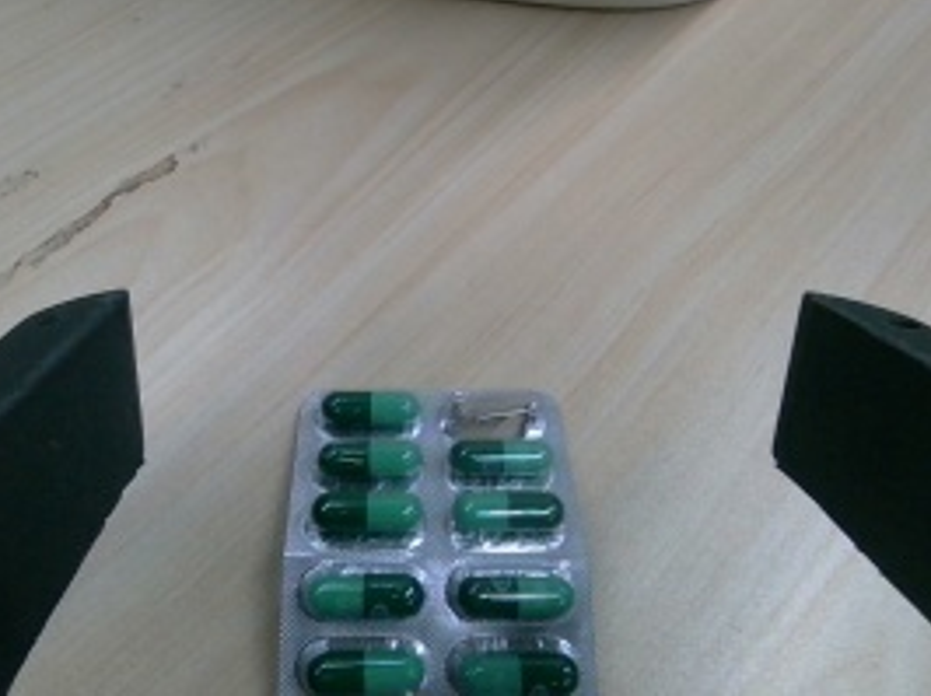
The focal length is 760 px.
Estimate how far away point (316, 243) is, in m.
0.195
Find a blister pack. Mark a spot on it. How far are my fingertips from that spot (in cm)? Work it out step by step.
Where the fingertips would meet: pixel (456, 327), depth ≈ 11.4 cm
Blister pack: pixel (435, 599), depth ≈ 14.1 cm
Ahead = object depth − fingertip depth = 14.1 − 11.4 = 2.7 cm
Right of the fingertips ≈ -0.2 cm
Down from the fingertips ≈ 5.3 cm
Distance = √(ahead² + right² + down²) = √(2.7² + (-0.2)² + 5.3²) = 6.0 cm
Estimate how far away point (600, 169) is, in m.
0.211
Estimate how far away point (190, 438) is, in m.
0.167
